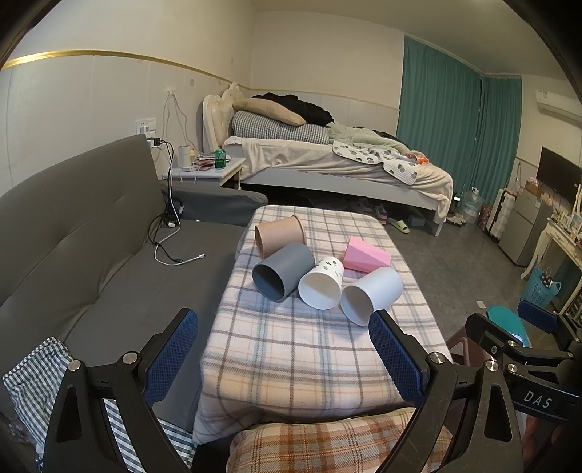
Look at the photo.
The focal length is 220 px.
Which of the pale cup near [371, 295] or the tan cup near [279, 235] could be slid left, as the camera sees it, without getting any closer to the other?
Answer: the tan cup
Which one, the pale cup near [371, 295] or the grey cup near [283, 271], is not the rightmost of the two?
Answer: the grey cup
